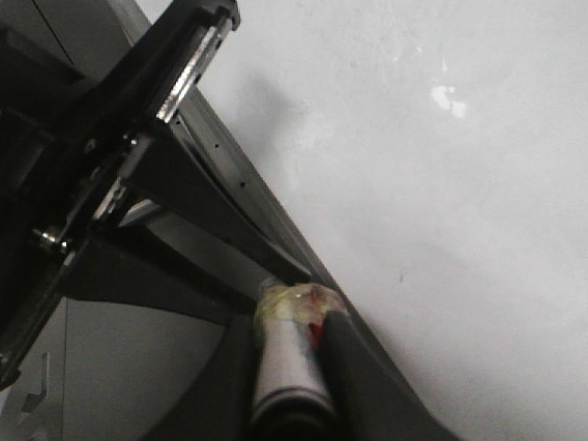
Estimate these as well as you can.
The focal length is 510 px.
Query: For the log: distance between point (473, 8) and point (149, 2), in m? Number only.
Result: 0.215
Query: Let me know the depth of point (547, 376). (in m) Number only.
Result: 0.168
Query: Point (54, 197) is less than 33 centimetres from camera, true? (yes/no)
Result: yes
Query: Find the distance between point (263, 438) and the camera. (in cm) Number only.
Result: 7.9
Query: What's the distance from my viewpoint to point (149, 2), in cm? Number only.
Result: 32.5
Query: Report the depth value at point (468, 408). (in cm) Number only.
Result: 18.4
